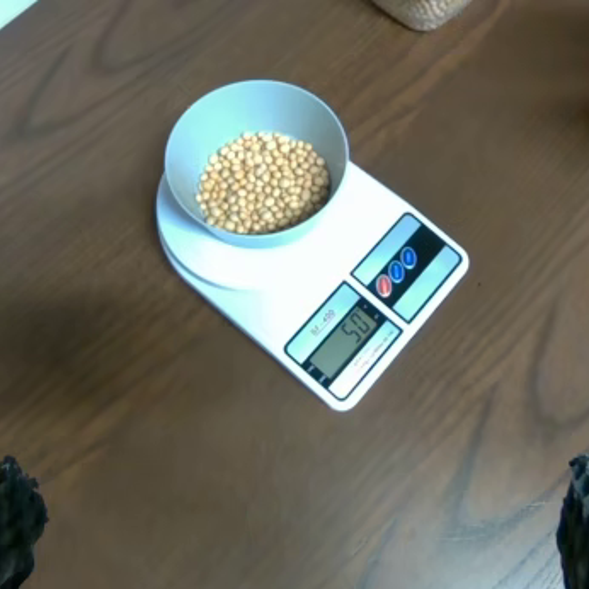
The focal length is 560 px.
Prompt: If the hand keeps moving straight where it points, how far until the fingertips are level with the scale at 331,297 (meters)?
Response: 0.289 meters

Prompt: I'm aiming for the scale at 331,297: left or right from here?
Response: right

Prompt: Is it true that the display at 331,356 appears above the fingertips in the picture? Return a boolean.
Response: true

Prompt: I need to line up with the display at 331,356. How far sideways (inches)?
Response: right by 0.8 inches

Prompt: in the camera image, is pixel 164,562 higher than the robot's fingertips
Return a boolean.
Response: false

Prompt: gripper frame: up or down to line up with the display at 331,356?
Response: down

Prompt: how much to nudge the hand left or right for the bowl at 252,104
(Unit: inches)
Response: left by 1.4 inches

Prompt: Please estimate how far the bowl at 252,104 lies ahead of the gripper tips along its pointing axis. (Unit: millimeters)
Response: 347 millimeters

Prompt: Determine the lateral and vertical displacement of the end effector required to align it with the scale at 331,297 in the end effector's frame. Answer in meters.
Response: right by 0.020 meters and down by 0.096 meters

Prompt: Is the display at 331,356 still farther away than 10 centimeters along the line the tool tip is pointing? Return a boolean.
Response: true

